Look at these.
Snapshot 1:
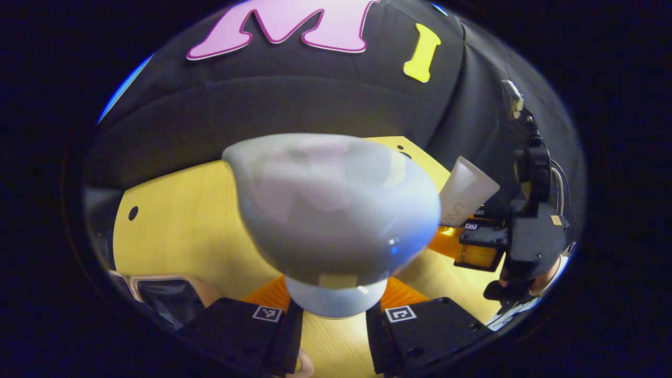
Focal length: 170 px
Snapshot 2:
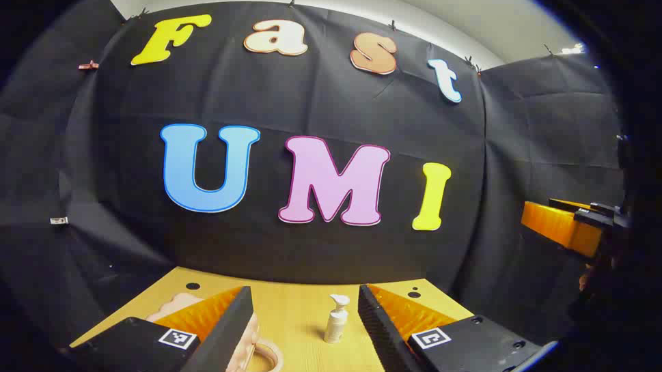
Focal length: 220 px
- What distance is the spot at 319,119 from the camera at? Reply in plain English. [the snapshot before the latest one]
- That's 41.0 cm.
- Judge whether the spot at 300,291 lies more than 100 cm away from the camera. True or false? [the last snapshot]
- False
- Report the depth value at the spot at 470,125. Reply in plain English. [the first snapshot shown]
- About 56.6 cm from the camera.
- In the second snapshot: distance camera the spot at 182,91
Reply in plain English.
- I'd say 57.9 cm.
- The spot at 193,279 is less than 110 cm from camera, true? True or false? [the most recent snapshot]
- True
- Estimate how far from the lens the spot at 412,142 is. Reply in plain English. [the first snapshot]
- About 70.7 cm from the camera.
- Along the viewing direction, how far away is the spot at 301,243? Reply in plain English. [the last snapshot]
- Roughly 74.5 cm.
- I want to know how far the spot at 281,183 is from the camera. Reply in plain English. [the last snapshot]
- That's 69.7 cm.
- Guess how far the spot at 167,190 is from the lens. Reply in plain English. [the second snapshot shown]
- It's roughly 59.7 cm from the lens.
